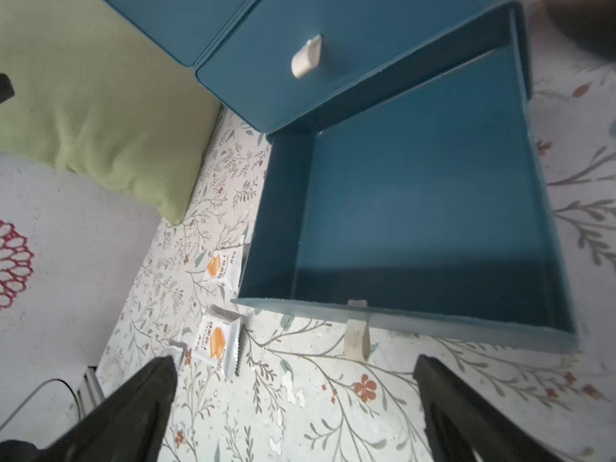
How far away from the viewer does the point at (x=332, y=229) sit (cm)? 24.4cm.
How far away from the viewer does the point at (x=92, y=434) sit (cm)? 6.0cm.
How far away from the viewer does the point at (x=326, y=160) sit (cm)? 28.4cm.
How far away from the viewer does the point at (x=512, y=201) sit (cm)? 16.4cm.
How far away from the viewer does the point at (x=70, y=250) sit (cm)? 55.7cm.
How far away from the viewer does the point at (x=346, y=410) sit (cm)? 18.1cm.
